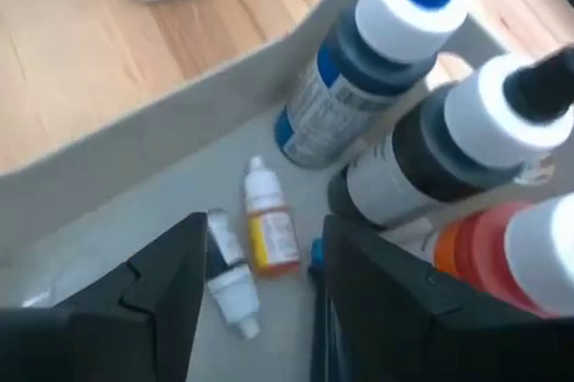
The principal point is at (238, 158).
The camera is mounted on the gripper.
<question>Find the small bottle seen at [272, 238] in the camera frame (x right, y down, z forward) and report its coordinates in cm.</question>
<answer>(1.5, 3.1, 15.8)</answer>
